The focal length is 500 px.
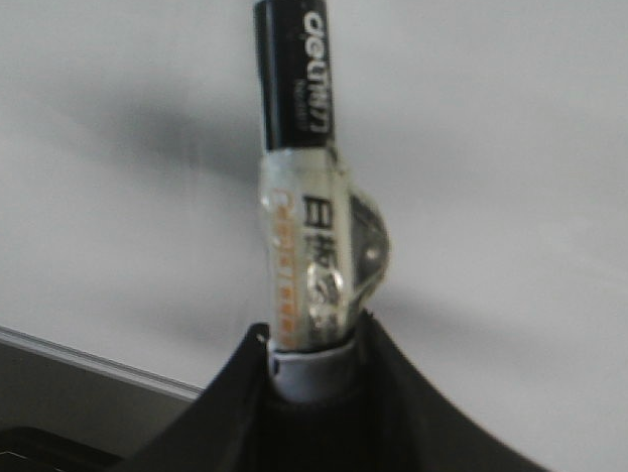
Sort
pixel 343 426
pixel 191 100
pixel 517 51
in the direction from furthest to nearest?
pixel 191 100 > pixel 517 51 > pixel 343 426

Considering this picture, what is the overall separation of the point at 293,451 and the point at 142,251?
133mm

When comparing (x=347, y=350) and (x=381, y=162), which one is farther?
(x=381, y=162)

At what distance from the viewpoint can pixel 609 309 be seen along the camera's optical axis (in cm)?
16.8

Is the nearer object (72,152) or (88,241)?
(72,152)

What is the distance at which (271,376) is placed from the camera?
9.4cm

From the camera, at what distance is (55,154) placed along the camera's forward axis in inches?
6.81

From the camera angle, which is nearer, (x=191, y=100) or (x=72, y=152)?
(x=191, y=100)

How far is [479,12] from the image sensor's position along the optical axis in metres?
0.11

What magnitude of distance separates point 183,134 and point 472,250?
99 mm

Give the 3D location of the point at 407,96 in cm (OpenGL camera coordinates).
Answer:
(2.4, 3.6, -12.8)

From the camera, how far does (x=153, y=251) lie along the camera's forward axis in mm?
202

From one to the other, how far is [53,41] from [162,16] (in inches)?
1.46

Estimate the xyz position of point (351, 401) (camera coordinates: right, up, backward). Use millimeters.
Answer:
(7, -31, -95)

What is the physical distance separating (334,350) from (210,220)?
9.7 cm

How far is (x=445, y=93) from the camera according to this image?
0.12 m

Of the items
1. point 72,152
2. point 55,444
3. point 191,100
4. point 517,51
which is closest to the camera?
point 517,51

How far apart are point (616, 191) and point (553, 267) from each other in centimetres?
3.4

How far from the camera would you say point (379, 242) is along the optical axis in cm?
11.4

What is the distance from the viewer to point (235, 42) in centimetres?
12.8

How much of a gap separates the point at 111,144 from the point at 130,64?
0.112 ft

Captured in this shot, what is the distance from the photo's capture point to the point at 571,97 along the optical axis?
0.12m

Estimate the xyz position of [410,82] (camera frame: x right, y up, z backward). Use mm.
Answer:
(24, 39, -125)
